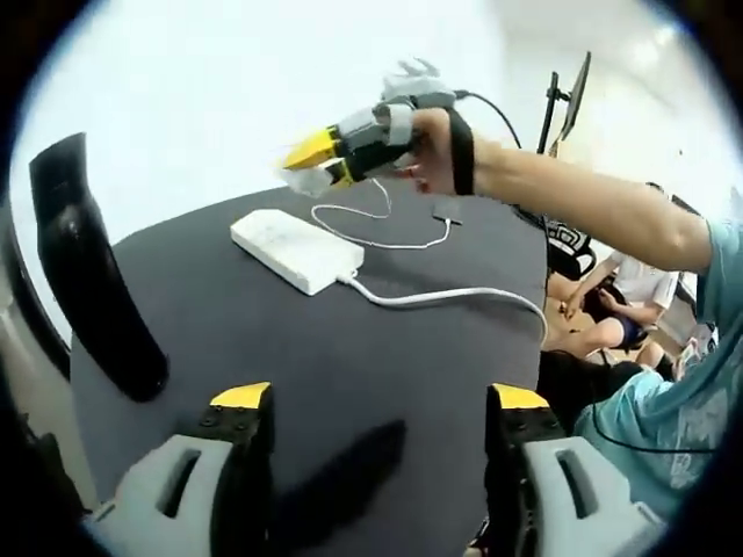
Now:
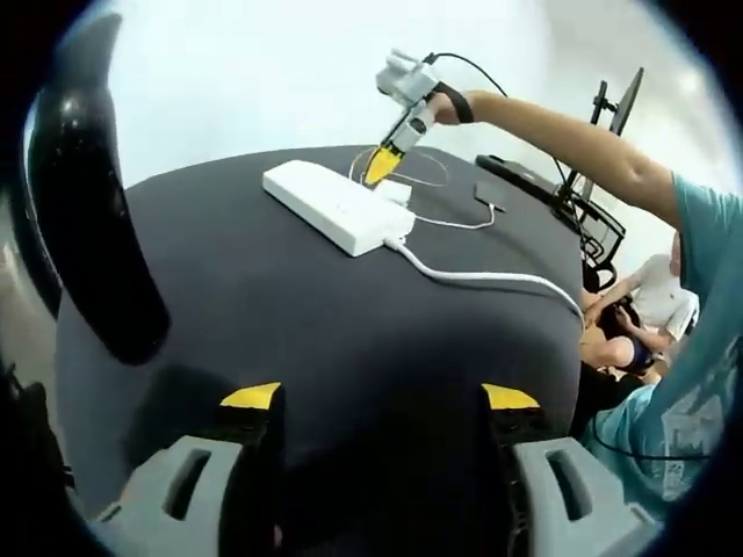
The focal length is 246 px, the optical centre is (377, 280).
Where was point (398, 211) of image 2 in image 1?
[347, 248]
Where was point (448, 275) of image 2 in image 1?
[399, 300]
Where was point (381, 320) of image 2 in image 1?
[335, 350]
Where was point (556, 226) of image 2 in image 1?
[519, 227]
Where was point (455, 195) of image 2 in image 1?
[411, 217]
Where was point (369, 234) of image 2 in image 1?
[322, 274]
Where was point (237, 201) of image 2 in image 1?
[208, 253]
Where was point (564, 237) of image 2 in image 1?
[527, 238]
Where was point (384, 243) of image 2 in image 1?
[337, 279]
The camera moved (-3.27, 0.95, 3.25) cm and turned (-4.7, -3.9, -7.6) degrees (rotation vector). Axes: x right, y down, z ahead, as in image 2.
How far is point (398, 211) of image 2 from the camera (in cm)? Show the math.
In image 1: (347, 248)
Lens distortion: small
Corrected for the turn = (347, 248) rotated by (4.7, 3.9, 7.6) degrees = (369, 225)
Parallax in x = 369 − 398 = -29 px
Pixels from centre = 369 − 377 = -8 px
Depth = (focal length × move right − pixels from centre × move ahead) ÷ parallax = (246 × (-3.27) − (-8) × 3.25) ÷ (-29) = (-804.42 − (-26)) ÷ (-29) = -778.42 ÷ (-29) = 26.8 cm
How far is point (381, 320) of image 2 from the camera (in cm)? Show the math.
In image 1: (335, 350)
Lens distortion: small
Corrected for the turn = (335, 350) rotated by (4.7, 3.9, 7.6) degrees = (345, 323)
Parallax in x = 345 − 381 = -36 px
Pixels from centre = 345 − 377 = -32 px
Depth = (focal length × move right − pixels from centre × move ahead) ÷ parallax = (246 × (-3.27) − (-32) × 3.25) ÷ (-36) = (-804.42 − (-104)) ÷ (-36) = -700.42 ÷ (-36) = 19.5 cm
